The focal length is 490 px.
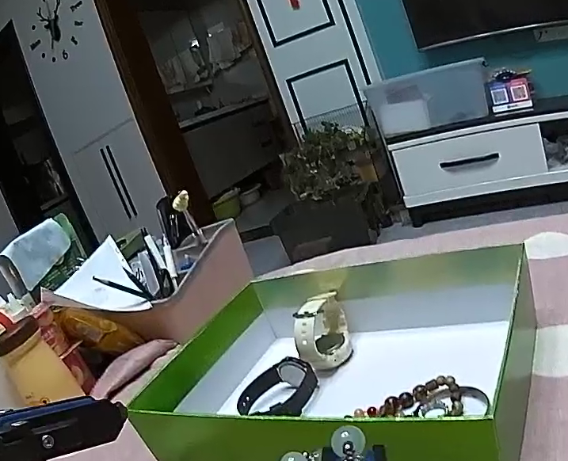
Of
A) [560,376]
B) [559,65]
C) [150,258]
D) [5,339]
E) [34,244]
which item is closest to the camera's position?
[560,376]

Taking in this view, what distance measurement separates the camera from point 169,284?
0.609 m

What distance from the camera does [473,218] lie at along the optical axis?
1.878m

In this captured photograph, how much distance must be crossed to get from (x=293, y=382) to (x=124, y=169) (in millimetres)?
2795

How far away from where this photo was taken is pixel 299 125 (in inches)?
93.40

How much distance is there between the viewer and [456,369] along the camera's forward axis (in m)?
0.350

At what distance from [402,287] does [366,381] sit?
9.1 cm

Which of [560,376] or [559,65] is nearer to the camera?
[560,376]

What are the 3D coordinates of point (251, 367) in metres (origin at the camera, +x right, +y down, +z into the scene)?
(-0.034, 0.136, 0.474)

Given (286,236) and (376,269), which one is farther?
(286,236)

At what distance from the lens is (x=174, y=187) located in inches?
114.84

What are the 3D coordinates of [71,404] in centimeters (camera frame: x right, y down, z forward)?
(-9.8, 7.2, 19.4)

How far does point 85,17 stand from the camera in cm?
262.3

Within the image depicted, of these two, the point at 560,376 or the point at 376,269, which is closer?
the point at 560,376

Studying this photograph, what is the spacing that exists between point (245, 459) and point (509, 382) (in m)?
0.175

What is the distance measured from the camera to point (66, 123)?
301.3cm

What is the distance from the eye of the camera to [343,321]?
449 mm

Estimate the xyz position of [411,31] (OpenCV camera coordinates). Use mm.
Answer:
(514, -894, 1967)

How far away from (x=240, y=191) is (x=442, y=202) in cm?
207.9

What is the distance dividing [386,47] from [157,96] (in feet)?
4.771

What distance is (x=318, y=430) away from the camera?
246mm

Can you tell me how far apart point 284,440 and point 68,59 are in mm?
3162

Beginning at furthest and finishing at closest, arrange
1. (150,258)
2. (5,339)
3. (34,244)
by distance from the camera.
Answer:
(34,244)
(150,258)
(5,339)
